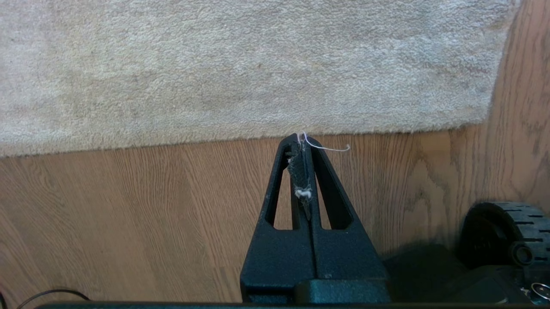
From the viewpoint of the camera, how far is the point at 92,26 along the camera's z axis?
0.400 metres

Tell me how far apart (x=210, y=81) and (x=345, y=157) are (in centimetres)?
24.8

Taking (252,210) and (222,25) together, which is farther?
(252,210)

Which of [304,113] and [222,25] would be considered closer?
[222,25]

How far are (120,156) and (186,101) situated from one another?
172mm

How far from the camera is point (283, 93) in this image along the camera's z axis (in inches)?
16.56

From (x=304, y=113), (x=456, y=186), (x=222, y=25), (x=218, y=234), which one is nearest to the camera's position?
(x=222, y=25)

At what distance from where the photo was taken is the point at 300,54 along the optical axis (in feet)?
1.302

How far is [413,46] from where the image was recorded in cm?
37.5

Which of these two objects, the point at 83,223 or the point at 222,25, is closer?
the point at 222,25

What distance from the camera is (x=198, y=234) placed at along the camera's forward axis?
55.8cm

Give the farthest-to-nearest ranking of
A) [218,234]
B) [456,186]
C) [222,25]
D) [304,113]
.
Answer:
[218,234] > [456,186] > [304,113] > [222,25]

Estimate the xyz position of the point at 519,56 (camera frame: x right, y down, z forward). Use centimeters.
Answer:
(34.5, -14.7, 39.3)

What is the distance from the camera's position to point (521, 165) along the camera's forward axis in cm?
46.0

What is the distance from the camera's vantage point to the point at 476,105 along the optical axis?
40.3 cm

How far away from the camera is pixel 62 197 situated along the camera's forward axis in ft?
1.787

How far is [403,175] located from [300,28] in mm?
293

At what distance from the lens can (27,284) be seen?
2.142 feet

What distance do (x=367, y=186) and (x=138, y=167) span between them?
0.409 m

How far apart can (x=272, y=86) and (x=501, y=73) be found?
33.4 cm

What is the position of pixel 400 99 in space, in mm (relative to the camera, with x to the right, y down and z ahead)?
(178, -86, 399)

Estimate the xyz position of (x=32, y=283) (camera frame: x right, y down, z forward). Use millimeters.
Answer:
(-565, 287, 648)

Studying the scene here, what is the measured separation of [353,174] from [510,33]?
292mm
